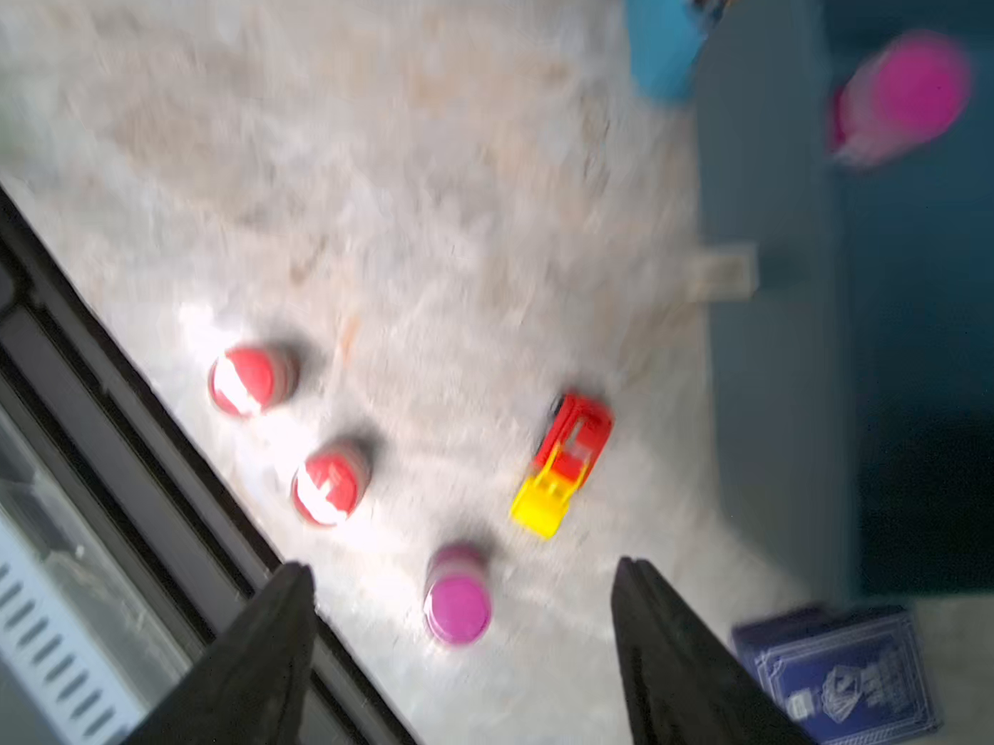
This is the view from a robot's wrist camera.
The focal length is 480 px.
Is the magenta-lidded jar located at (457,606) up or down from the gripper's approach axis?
Down
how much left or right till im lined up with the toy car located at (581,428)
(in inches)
Right: 2.5 in
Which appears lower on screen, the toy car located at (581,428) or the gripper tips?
The gripper tips
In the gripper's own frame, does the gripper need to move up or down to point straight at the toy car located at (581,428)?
Down
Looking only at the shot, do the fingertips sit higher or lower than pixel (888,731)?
Higher
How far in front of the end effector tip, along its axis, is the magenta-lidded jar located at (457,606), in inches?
3.3 in
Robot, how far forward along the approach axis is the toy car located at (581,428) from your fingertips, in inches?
5.1 in
